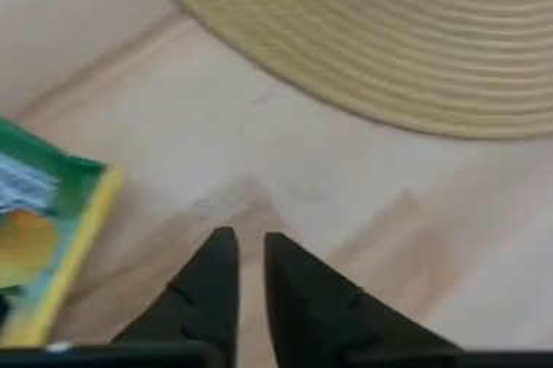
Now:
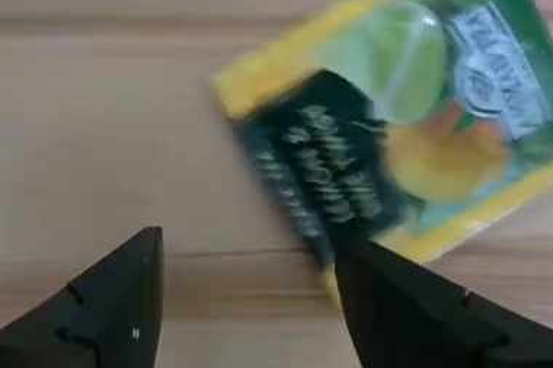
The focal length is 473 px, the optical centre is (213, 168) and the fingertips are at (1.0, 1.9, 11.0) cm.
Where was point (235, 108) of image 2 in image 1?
out of view
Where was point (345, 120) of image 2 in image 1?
out of view
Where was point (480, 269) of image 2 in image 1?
[105, 301]
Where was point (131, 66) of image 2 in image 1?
out of view
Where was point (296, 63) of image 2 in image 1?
out of view
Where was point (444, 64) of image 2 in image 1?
out of view
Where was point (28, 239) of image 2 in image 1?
out of view
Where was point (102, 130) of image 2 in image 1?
out of view
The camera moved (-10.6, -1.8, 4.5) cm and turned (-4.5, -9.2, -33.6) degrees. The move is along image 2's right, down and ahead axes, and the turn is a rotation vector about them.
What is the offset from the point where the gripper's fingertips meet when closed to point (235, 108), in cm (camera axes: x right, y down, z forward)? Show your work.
Match in image 1: out of view, so can't triangulate
Depth by eye ~ 12.0 cm
Right of the camera = (x - centre x) * depth / focal length = (235 - 213) * 12.0 / 473 = 0.6 cm
Down from the camera = (y - centre y) * depth / focal length = (108 - 168) * 12.0 / 473 = -1.5 cm
Offset = (right, down, depth) - fingertips = (0.6, -1.5, 12.0) - (1.0, 1.9, 11.0) = (-0.4, -3.4, 1.0) cm
Would the fingertips close on that exact spot? no
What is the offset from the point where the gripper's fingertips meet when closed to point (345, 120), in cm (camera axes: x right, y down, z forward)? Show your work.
Match in image 1: out of view, so can't triangulate
Depth by eye ~ 12.2 cm
Right of the camera = (x - centre x) * depth / focal length = (345 - 213) * 12.2 / 473 = 3.4 cm
Down from the camera = (y - centre y) * depth / focal length = (120 - 168) * 12.2 / 473 = -1.2 cm
Offset = (right, down, depth) - fingertips = (3.4, -1.2, 12.2) - (1.0, 1.9, 11.0) = (2.4, -3.1, 1.2) cm
Would the fingertips close on that exact spot? no
